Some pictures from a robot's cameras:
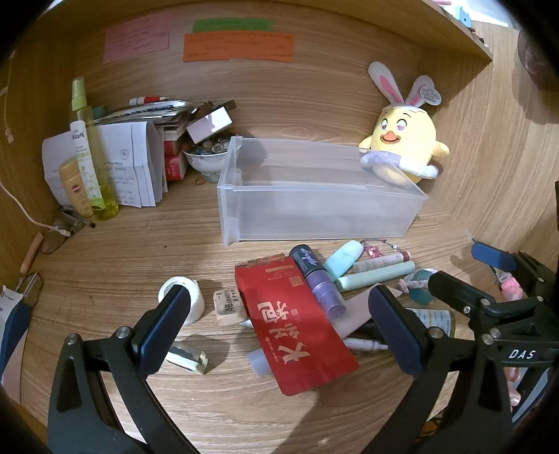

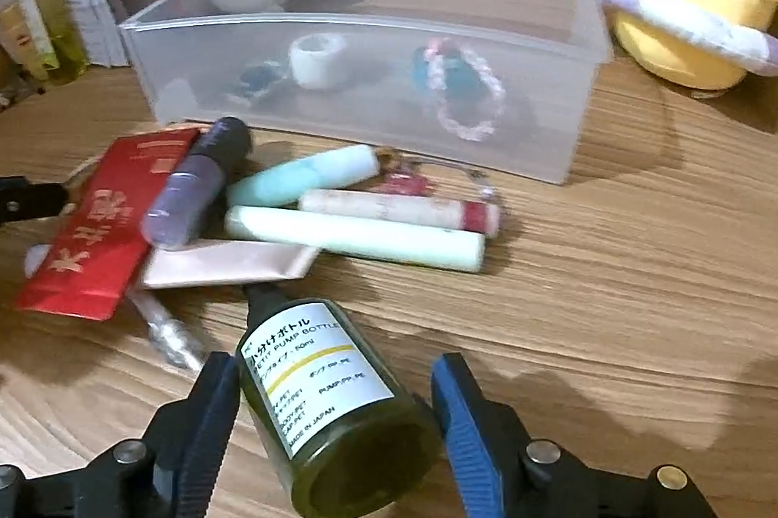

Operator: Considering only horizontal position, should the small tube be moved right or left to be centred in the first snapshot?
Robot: Left
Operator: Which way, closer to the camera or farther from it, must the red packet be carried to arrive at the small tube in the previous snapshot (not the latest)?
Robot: Farther
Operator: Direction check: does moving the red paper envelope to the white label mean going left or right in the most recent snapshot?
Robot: Right
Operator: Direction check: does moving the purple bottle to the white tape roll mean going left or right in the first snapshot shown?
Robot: Left
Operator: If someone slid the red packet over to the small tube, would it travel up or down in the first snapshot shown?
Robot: Up
